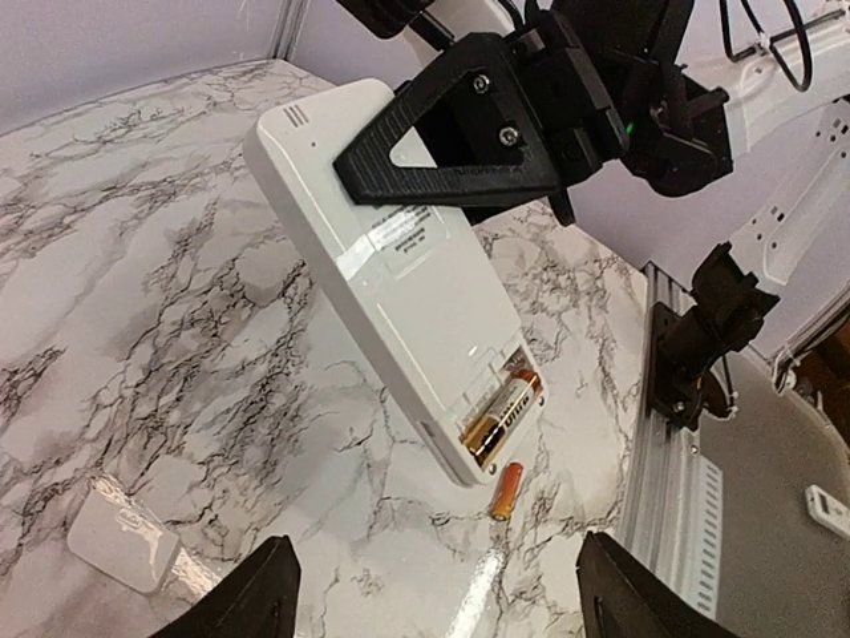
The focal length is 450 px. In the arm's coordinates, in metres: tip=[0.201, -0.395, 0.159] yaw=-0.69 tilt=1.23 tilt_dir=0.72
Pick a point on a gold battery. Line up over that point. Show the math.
Gold battery: pixel (502, 415)
Going straight down, the gripper lands at: (323, 622)
Gap right in the picture ≈ 0.031 m
Gap up in the picture ≈ 0.058 m
Picture right, in the arm's axes = (cos(yaw), sin(yaw)) = (cos(-0.69), sin(-0.69)) = (0.771, -0.637)
Picture up, in the arm's axes = (-sin(yaw), cos(yaw)) = (0.637, 0.771)
Move = gap right × picture right + gap up × picture up = 0.031 × (0.771, -0.637) + 0.058 × (0.637, 0.771) = (0.061, 0.025) m
New position = tip + move = (0.201, -0.395) + (0.061, 0.025) = (0.262, -0.370) m
Distance to move = √(0.061² + 0.025²) = 0.066 m
Lined up before moving (within 0.02 m)? 0.066 ≥ 0.02, so no
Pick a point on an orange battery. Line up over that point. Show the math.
Orange battery: pixel (505, 489)
Going straight down, the gripper lands at: (323, 622)
Gap right in the picture ≈ 0.108 m
Gap up in the picture ≈ 0.093 m
Picture right, in the arm's axes = (cos(yaw), sin(yaw)) = (cos(-0.69), sin(-0.69)) = (0.771, -0.637)
Picture up, in the arm's axes = (-sin(yaw), cos(yaw)) = (0.637, 0.771)
Move = gap right × picture right + gap up × picture up = 0.108 × (0.771, -0.637) + 0.093 × (0.637, 0.771) = (0.143, 0.003) m
New position = tip + move = (0.201, -0.395) + (0.143, 0.003) = (0.344, -0.392) m
Distance to move = √(0.143² + 0.003²) = 0.143 m
Lined up before moving (within 0.02 m)? 0.143 ≥ 0.02, so no
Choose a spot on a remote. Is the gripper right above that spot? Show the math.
Remote: pixel (399, 319)
Going straight down, the gripper lands at: (323, 622)
Gap right in the picture ≈ -0.015 m (as if seen from straight overhead; perspective puts the point's pixel right of the landing spot)
Gap up in the picture ≈ 0.065 m
Picture right, in the arm's axes = (cos(yaw), sin(yaw)) = (cos(-0.69), sin(-0.69)) = (0.771, -0.637)
Picture up, in the arm's axes = (-sin(yaw), cos(yaw)) = (0.637, 0.771)
Move = gap right × picture right + gap up × picture up = -0.015 × (0.771, -0.637) + 0.065 × (0.637, 0.771) = (0.030, 0.060) m
New position = tip + move = (0.201, -0.395) + (0.030, 0.060) = (0.231, -0.335) m
Distance to move = √(0.030² + 0.060²) = 0.067 m
Lined up (within 0.02 m)? 0.067 ≥ 0.02, so no
